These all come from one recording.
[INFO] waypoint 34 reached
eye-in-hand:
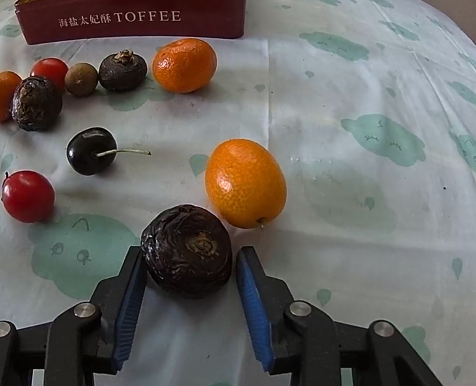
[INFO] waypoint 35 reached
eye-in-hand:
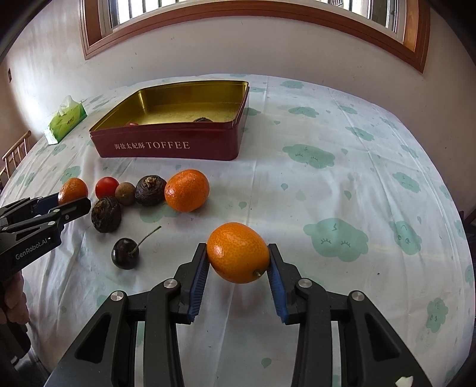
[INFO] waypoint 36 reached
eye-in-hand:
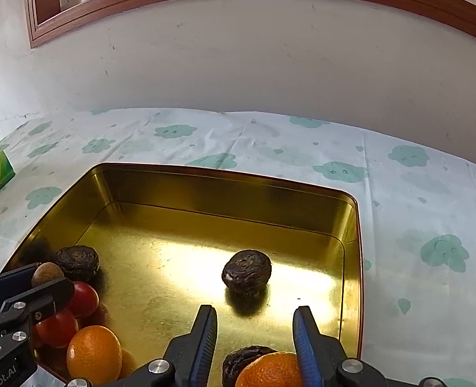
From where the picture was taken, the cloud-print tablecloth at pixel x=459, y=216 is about 9.7 inches away.
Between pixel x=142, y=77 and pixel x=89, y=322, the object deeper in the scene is pixel x=142, y=77.
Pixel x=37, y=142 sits 18.3 inches from the camera.
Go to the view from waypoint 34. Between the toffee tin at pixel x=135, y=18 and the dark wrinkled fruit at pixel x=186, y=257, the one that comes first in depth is the dark wrinkled fruit.
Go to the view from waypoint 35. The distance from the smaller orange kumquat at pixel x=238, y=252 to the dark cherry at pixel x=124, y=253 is 3.8 inches.
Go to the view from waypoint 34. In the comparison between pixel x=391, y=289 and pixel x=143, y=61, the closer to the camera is pixel x=391, y=289.
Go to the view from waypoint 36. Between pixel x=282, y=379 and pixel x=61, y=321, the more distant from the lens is pixel x=61, y=321.
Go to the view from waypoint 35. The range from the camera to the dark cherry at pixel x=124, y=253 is 4.9 inches.
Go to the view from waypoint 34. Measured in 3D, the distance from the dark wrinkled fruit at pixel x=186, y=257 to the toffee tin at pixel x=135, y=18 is 8.6 inches.
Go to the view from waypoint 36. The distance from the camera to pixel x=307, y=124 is 15.9 inches.
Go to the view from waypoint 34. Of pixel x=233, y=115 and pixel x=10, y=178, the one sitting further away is pixel x=233, y=115.
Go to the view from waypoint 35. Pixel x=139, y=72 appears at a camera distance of 22.9 inches.
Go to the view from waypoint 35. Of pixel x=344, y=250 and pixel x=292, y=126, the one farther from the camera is pixel x=292, y=126.
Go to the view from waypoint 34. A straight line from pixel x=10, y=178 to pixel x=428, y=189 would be 9.9 inches long.
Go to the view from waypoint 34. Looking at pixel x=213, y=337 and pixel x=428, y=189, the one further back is pixel x=428, y=189.
